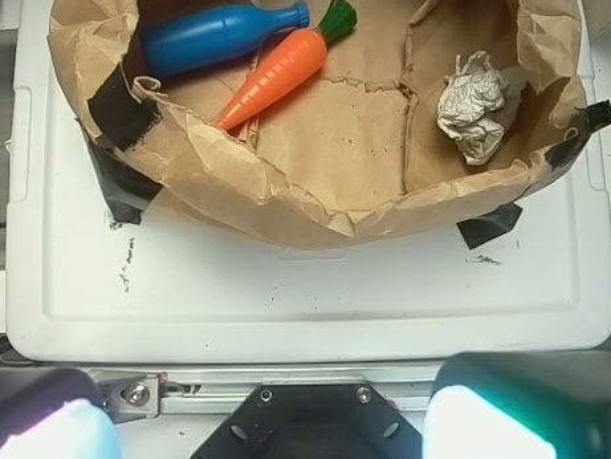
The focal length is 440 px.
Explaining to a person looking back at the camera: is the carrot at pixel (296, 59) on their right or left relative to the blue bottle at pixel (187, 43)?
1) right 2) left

2

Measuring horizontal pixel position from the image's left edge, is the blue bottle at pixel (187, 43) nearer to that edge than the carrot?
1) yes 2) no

1

